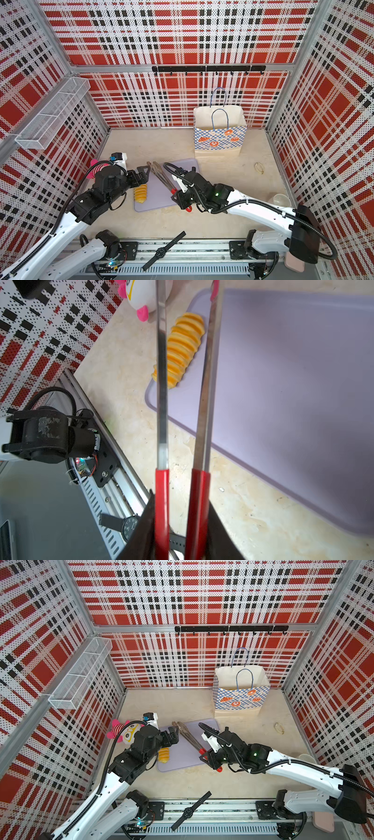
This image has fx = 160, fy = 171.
Q: the ridged golden loaf at 182,350 further from lens than the surface at 135,367
A: No
Q: For this photo, is the surface at 2,473 or the surface at 284,452 closer to the camera?
A: surface at 284,452
Q: How far is the surface at 91,521 beyond the surface at 323,528 as seen from the camera (mm)? Leave out the unit.
A: 131
Q: If I'm looking through this camera, how far away is the surface at 357,441 (mm)? Leave out the unit.
A: 200
Q: Depth reading at the surface at 123,497 (mm)? Leave out the unit.
A: 320
